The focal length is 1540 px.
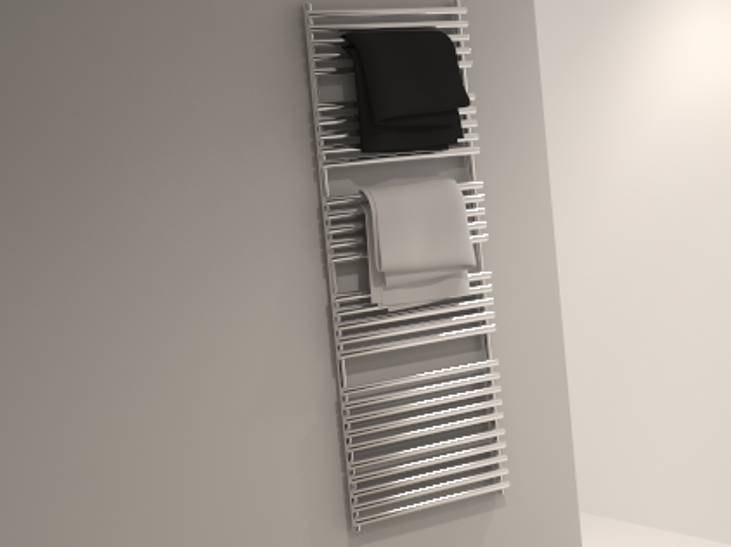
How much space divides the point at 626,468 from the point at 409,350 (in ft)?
7.74

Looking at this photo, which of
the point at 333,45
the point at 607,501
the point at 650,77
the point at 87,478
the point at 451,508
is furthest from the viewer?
the point at 607,501

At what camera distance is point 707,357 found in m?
5.53

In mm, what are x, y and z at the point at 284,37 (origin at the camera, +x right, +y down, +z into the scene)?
(-192, -568, 3682)

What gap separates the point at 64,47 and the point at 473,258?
1.13 meters

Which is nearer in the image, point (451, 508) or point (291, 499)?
point (291, 499)

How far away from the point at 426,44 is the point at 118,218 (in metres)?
0.89

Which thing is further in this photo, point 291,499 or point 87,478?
point 291,499

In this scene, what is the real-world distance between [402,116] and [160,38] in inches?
24.2

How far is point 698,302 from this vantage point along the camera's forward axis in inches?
218

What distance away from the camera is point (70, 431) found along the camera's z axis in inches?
135

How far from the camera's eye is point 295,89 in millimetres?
3700

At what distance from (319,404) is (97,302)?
62 centimetres

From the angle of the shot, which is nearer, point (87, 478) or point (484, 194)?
point (87, 478)

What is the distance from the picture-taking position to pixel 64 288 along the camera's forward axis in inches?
134

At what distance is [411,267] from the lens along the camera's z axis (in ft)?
12.3

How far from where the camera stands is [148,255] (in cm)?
351

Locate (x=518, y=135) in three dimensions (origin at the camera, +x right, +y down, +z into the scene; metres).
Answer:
(0.41, -0.37, 4.06)

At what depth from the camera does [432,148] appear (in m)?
3.82

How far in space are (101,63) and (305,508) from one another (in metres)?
1.16

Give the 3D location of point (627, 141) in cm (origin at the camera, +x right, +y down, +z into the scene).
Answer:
(99, -50, 575)

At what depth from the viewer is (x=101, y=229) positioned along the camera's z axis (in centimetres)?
345

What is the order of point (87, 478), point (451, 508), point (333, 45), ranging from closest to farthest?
point (87, 478) < point (333, 45) < point (451, 508)
